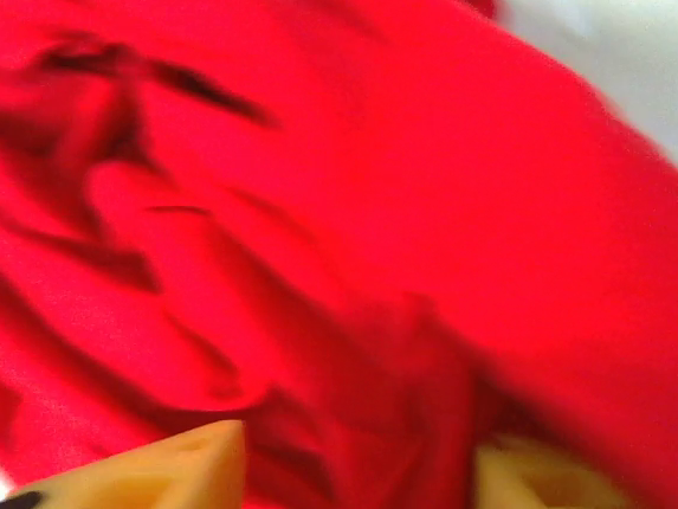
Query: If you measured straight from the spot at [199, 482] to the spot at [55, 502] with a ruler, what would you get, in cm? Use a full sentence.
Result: Going straight from the spot at [199, 482] to the spot at [55, 502] covers 1.9 cm.
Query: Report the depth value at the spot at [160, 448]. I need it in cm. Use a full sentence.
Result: From the viewpoint of this photo, the spot at [160, 448] is 7.7 cm away.
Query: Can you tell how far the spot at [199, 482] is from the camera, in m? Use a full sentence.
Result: The camera is separated from the spot at [199, 482] by 0.067 m.
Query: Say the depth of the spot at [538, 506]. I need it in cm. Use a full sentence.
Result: The z-distance from the camera to the spot at [538, 506] is 6.0 cm.
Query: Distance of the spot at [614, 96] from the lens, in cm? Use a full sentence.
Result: The spot at [614, 96] lies at roughly 14.5 cm from the camera.
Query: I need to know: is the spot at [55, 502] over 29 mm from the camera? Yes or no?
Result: Yes.
